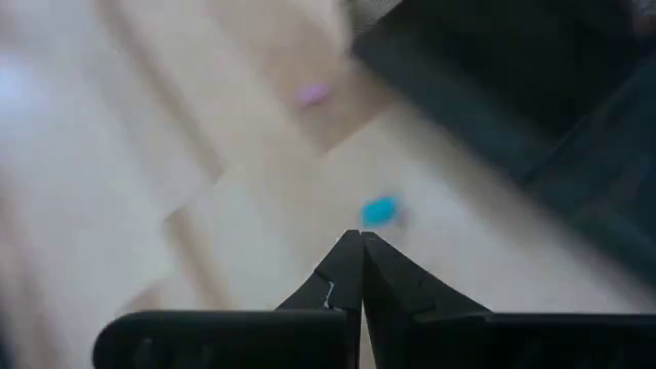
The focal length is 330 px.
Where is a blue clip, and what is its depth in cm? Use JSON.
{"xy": [379, 211], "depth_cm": 15.3}
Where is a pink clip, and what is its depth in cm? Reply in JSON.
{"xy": [313, 94], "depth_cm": 18.1}
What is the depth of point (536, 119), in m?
0.152
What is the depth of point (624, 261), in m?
0.131
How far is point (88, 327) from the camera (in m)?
0.168
